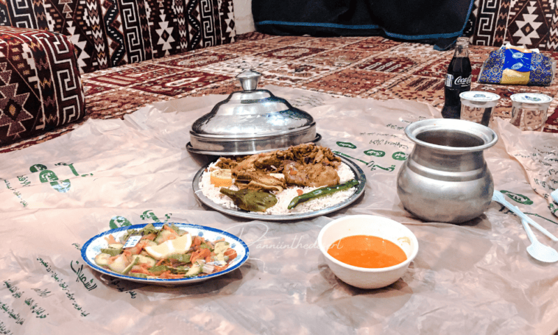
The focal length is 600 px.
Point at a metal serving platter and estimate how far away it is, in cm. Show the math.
Pixel: (284, 217)
Edge pixels: (203, 203), (363, 192)
Size in pixels = sqrt((363 - 203)^2 + (203 - 192)^2) = 160 px
True size ≈ 25.5 cm
Distance from the camera = focal length * true size / size in pixels = 600 * 25.5 / 160 = 95.6 cm
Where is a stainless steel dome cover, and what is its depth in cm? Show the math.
Pixel: (250, 123)
Edge pixels: (190, 131), (312, 117)
Size in pixels = sqrt((312 - 190)^2 + (131 - 117)^2) = 123 px
True size ≈ 22.9 cm
Distance from the camera = focal length * true size / size in pixels = 600 * 22.9 / 123 = 111.7 cm
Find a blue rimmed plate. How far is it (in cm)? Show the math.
Pixel: (190, 228)
Edge pixels: (81, 252), (249, 250)
Size in pixels = sqrt((249 - 81)^2 + (252 - 250)^2) = 168 px
True size ≈ 23.0 cm
Distance from the camera = focal length * true size / size in pixels = 600 * 23.0 / 168 = 82.1 cm
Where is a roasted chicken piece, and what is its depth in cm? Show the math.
Pixel: (277, 161)
Edge pixels: (217, 165), (340, 162)
Size in pixels = sqrt((340 - 217)^2 + (165 - 162)^2) = 123 px
True size ≈ 20.6 cm
Distance from the camera = focal length * true size / size in pixels = 600 * 20.6 / 123 = 100.5 cm
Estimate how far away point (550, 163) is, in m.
1.056
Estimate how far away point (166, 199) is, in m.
1.026
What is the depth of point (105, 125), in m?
1.319
